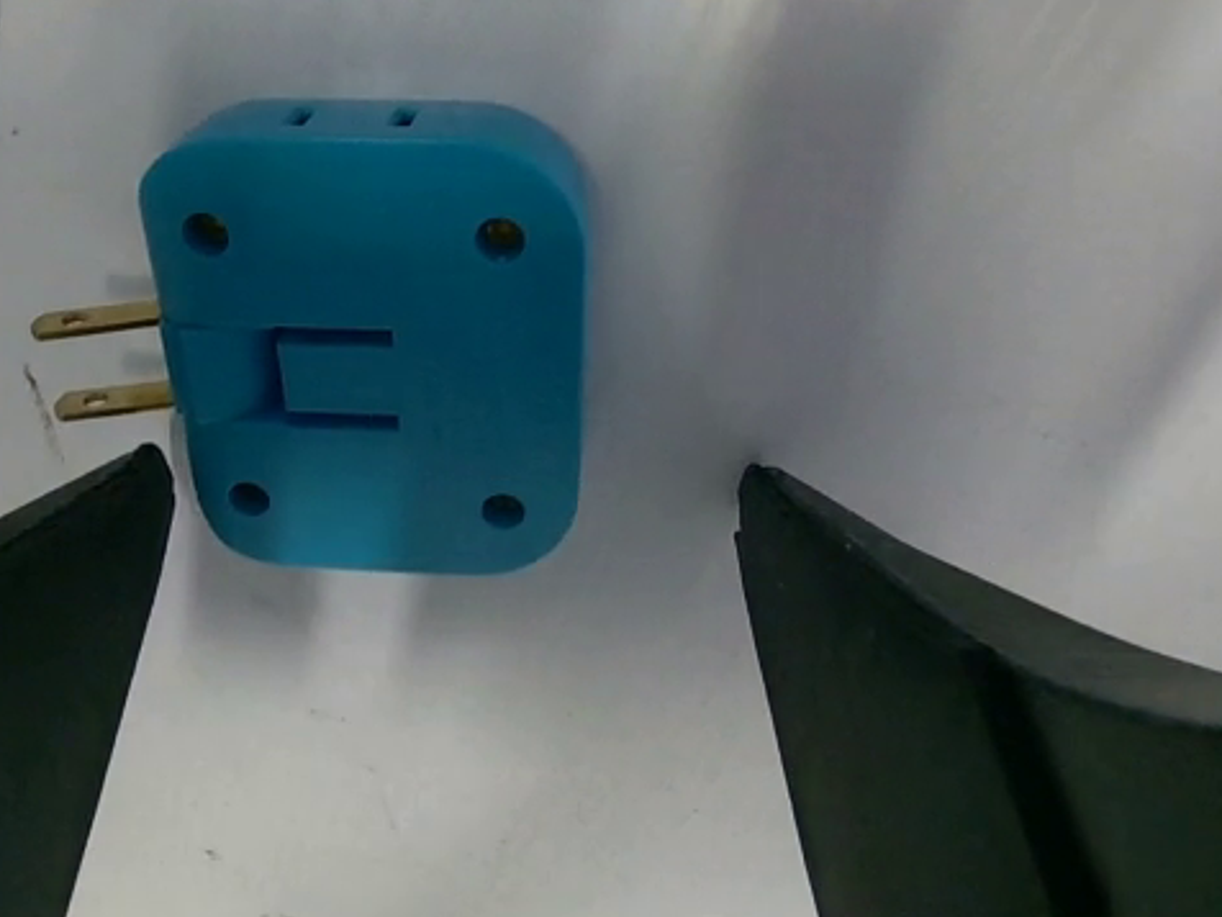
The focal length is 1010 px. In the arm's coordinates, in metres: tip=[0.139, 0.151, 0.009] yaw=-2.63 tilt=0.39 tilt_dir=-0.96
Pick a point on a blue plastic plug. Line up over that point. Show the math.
Blue plastic plug: pixel (373, 260)
Going straight down, the gripper lands at: (451, 483)
Offset right in the image ~ -0.007 m
Offset up in the image ~ 0.040 m
Image right, in the arm's axes = (cos(yaw), sin(yaw)) = (cos(-2.63), sin(-2.63)) = (-0.872, -0.490)
Image up, in the arm's axes = (-sin(yaw), cos(yaw)) = (0.490, -0.872)
Move = offset right * image right + offset up * image up = -0.007 * (-0.872, -0.490) + 0.040 * (0.490, -0.872) = (0.026, -0.031) m
Target = tip + move = (0.139, 0.151) + (0.026, -0.031) = (0.165, 0.120) m
Distance to move = sqrt(0.026**2 + (-0.031)**2) = 0.040 m
Lined up before moving (within 0.02 m)? 0.040 >= 0.02, so no
